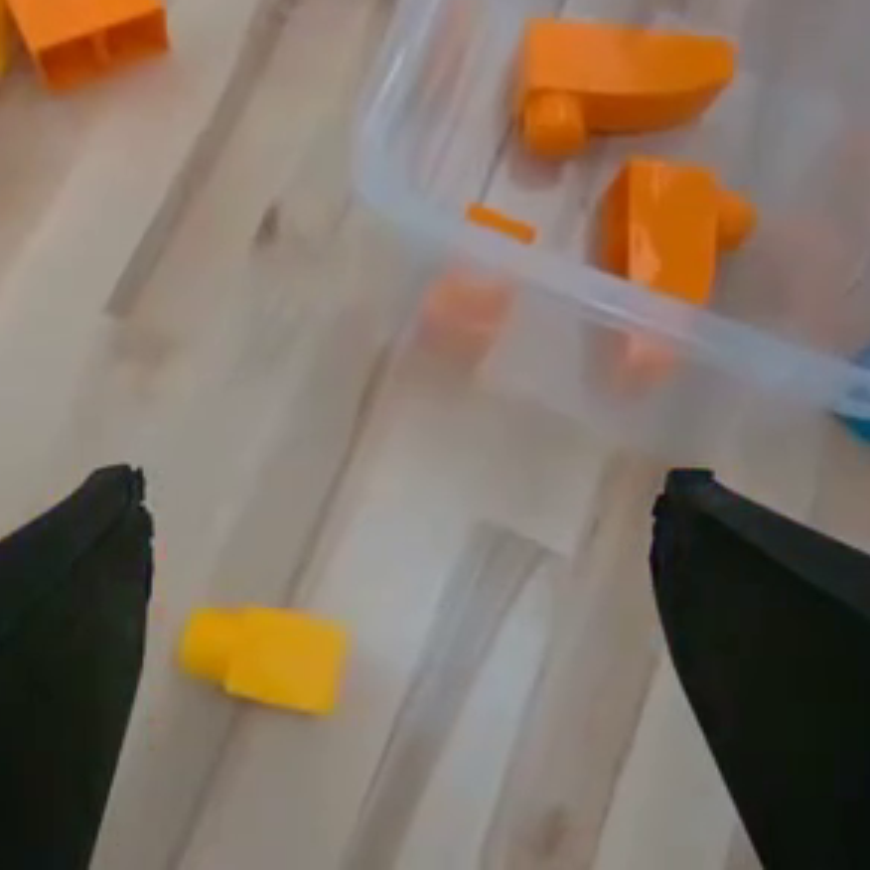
**Question:** Looking at this picture, how long is the small yellow block?
1) 24.3 cm 2) 5.9 cm 3) 12.0 cm
**Answer:** 2

**Question:** I need the width of the small yellow block.
1) 1.5 cm 2) 2.2 cm 3) 3.2 cm
**Answer:** 3

